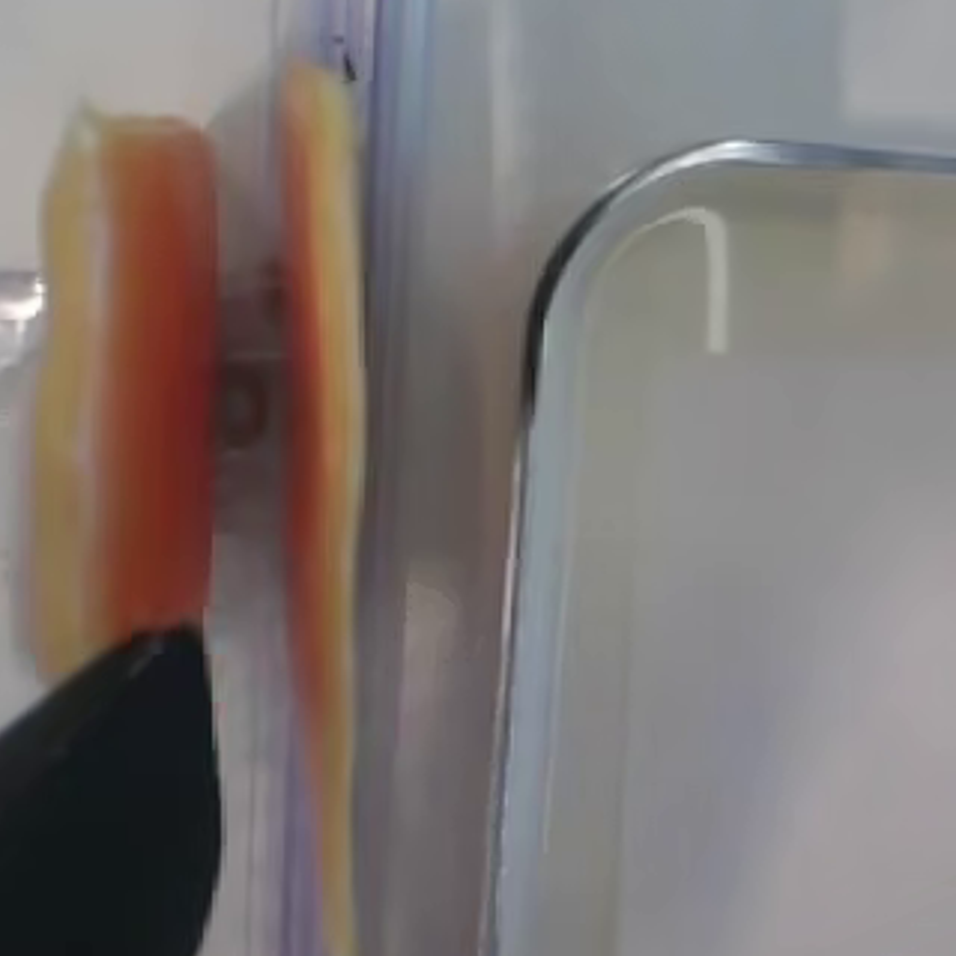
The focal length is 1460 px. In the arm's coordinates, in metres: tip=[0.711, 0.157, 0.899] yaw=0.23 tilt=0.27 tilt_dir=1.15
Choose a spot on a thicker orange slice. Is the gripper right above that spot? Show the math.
Thicker orange slice: at (126, 401)
Where the gripper would land: (497, 415)
Offset right in the image ≈ -0.042 m
Offset up in the image ≈ 0.021 m
Image right, in the arm's axes = (cos(yaw), sin(yaw)) = (cos(0.23), sin(0.23)) = (0.974, 0.228)
Image up, in the arm's axes = (-sin(yaw), cos(yaw)) = (-0.228, 0.974)
Move = offset right × image right + offset up × image up = -0.042 × (0.974, 0.228) + 0.021 × (-0.228, 0.974) = (-0.046, 0.011) m
Target = tip + move = (0.711, 0.157) + (-0.046, 0.011) = (0.665, 0.168) m
Distance to move = √((-0.046)² + 0.011²) = 0.047 m
Lined up (within 0.02 m)? 0.047 ≥ 0.02, so no
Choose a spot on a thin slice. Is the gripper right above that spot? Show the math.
Thin slice: at (327, 566)
Where the gripper would land: (497, 415)
Offset right in the image ≈ -0.025 m
Offset up in the image ≈ 0.005 m (measured parallel to the ground, though from here the point appears below the landing spot)
Image right, in the arm's axes = (cos(yaw), sin(yaw)) = (cos(0.23), sin(0.23)) = (0.974, 0.228)
Image up, in the arm's axes = (-sin(yaw), cos(yaw)) = (-0.228, 0.974)
Move = offset right × image right + offset up × image up = -0.025 × (0.974, 0.228) + 0.005 × (-0.228, 0.974) = (-0.025, -0.001) m
Target = tip + move = (0.711, 0.157) + (-0.025, -0.001) = (0.686, 0.156) m
Distance to move = √((-0.025)² + (-0.001)²) = 0.025 m
Lined up (within 0.02 m)? 0.025 ≥ 0.02, so no
